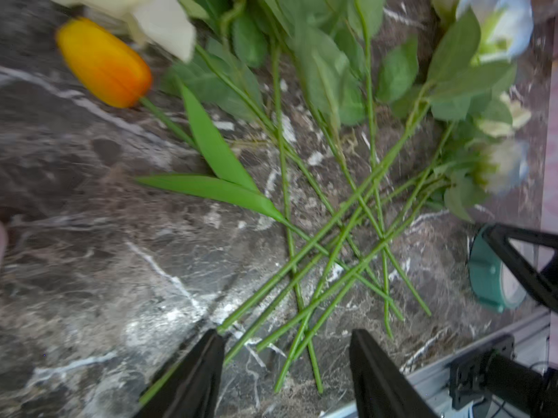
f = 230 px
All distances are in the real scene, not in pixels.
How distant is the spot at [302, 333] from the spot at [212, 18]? 26.1 centimeters.
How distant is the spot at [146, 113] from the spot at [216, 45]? 7.0 centimeters.
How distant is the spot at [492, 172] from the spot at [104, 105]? 41.6 centimeters.
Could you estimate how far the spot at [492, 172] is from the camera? 29.3 centimeters.
